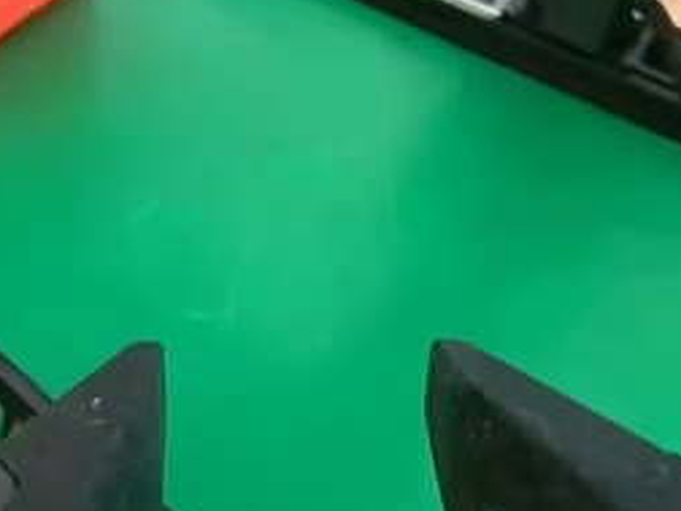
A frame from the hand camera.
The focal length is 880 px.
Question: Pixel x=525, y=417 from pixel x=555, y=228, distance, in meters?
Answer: 0.269

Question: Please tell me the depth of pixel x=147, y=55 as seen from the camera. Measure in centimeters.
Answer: 36.4

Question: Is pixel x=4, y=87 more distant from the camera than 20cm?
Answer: yes

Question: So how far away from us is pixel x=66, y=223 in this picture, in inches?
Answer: 11.4

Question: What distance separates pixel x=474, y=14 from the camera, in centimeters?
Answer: 41.3

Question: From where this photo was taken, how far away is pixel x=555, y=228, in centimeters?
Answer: 34.6

